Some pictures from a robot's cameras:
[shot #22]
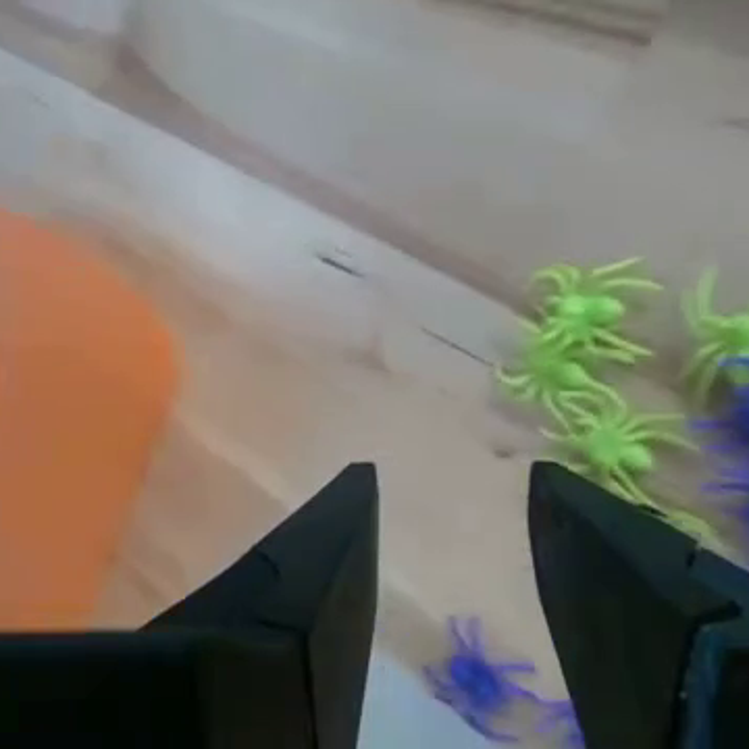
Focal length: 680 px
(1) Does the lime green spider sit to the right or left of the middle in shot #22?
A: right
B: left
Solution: A: right
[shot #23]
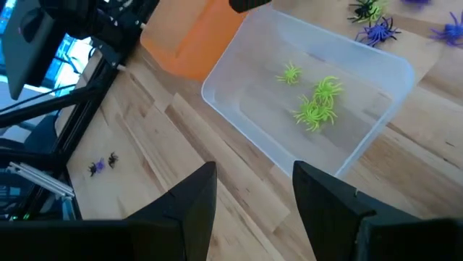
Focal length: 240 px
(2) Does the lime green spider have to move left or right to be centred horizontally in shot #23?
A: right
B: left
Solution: B: left
